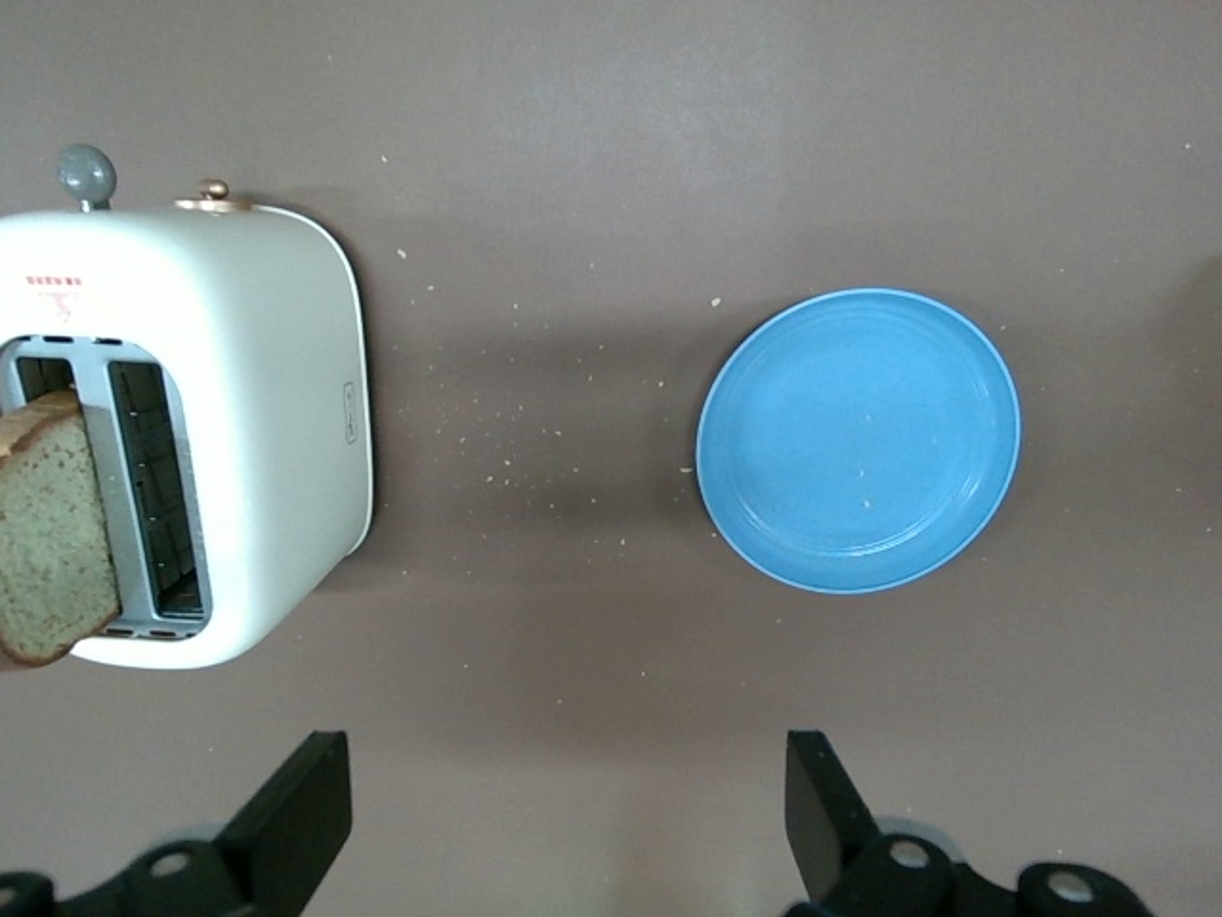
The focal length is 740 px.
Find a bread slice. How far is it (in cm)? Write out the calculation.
Location: (58, 572)
Endpoints: (60, 392), (60, 656)
Apparent span = 656 − 392 = 264 px
True span ≈ 11.7 cm
Depth = focal length × true span ÷ apparent span = 740 × 11.7 ÷ 264 = 32.8 cm
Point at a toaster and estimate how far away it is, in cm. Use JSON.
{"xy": [197, 319], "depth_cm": 31.3}
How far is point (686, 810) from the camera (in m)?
0.58
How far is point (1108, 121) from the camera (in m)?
0.41
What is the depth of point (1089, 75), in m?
0.41
